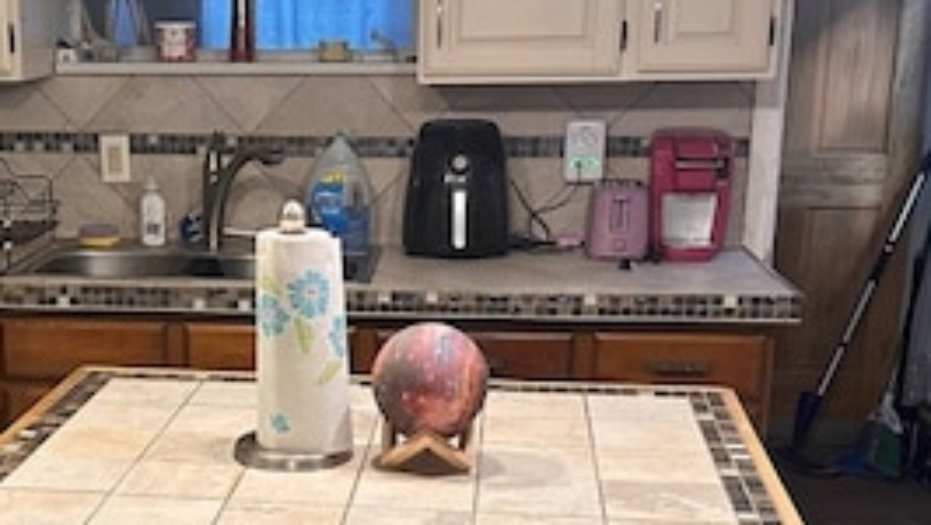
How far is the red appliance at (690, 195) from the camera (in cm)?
374.6
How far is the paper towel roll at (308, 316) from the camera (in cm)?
194.7
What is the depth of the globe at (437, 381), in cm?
195.5
